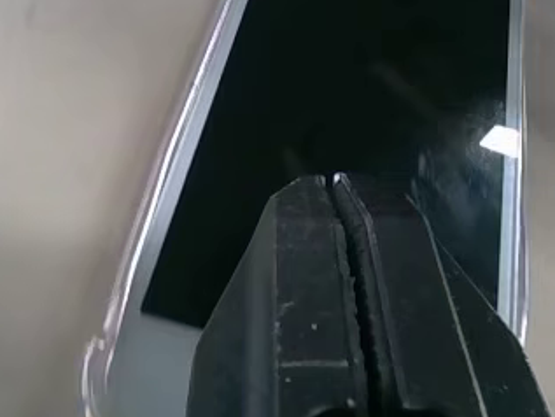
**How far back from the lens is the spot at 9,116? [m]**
About 0.114 m from the camera.

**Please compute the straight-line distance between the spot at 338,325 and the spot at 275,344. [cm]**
Around 0.6 cm.

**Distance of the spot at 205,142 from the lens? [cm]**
Roughly 11.4 cm from the viewpoint.

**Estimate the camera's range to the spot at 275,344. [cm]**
6.1 cm from the camera.

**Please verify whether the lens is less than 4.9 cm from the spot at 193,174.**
no

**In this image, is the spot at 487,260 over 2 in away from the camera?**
yes

